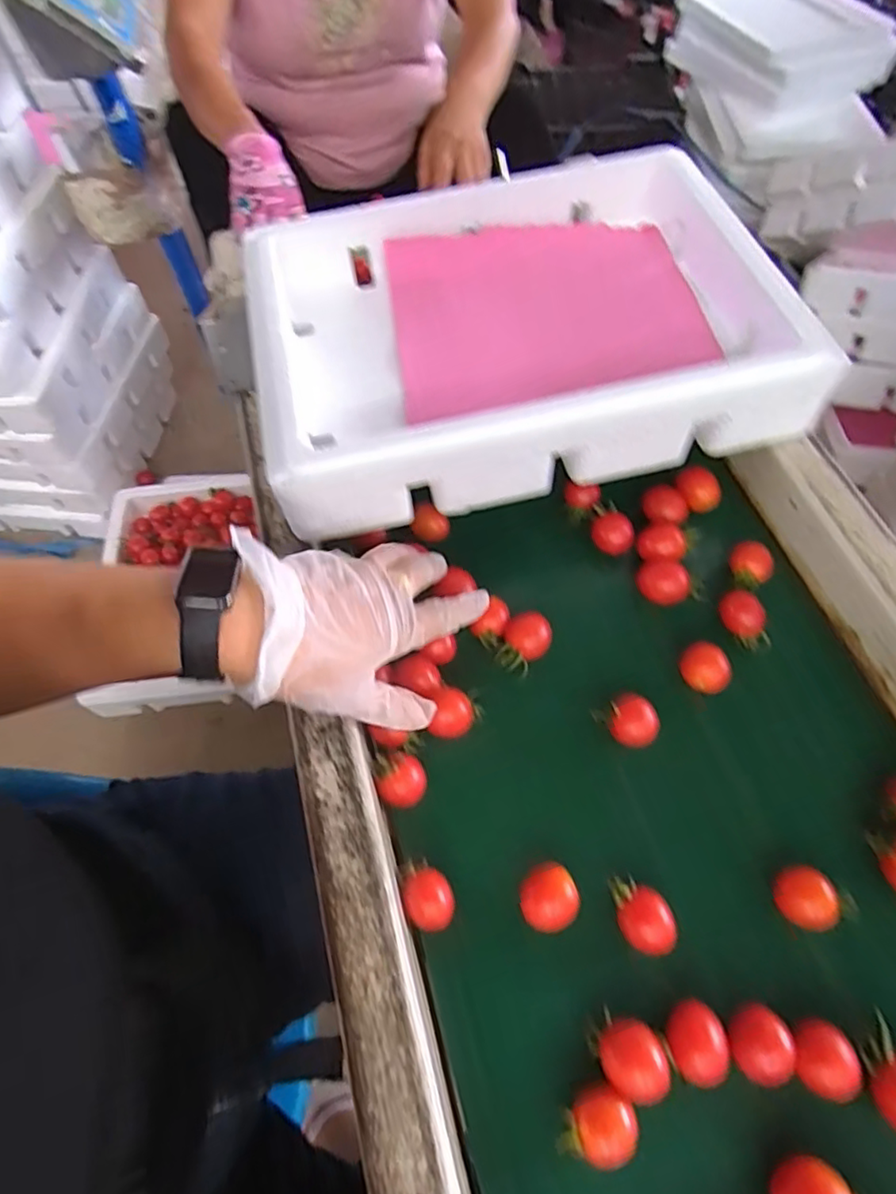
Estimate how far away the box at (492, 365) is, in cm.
44.4
